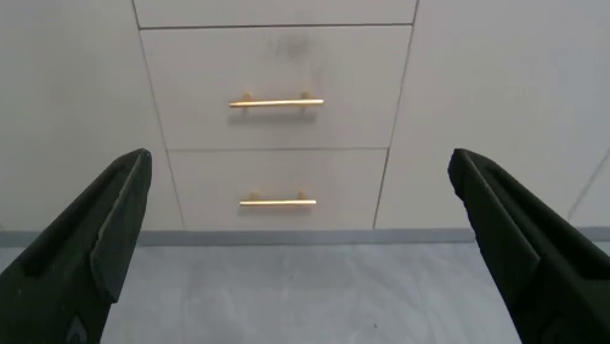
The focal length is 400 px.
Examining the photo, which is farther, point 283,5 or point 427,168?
point 427,168

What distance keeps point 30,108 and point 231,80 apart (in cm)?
34.4

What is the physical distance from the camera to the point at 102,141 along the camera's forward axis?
0.679m

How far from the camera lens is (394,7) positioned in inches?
22.74

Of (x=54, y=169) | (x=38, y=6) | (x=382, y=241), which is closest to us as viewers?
(x=38, y=6)

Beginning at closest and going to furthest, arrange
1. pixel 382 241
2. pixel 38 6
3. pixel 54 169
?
pixel 38 6
pixel 54 169
pixel 382 241

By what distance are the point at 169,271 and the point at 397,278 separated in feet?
1.667

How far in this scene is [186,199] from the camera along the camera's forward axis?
77.6 centimetres

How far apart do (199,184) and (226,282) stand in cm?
24.7

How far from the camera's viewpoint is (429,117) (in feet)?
2.298

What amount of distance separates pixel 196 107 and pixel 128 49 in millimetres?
135

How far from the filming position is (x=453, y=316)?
845 millimetres

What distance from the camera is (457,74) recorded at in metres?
0.653

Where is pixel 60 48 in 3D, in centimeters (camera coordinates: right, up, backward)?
(-36.7, 18.6, -56.8)

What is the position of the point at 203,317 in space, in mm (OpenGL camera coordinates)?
(-208, -298, -799)

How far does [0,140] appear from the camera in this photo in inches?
26.39

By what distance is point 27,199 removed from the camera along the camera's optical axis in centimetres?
76.7

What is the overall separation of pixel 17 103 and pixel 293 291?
628 mm

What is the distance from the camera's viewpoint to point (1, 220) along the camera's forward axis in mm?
802

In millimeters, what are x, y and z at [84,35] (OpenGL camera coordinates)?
(-323, 199, -558)

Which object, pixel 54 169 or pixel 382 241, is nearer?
pixel 54 169

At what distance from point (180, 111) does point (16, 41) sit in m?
0.257
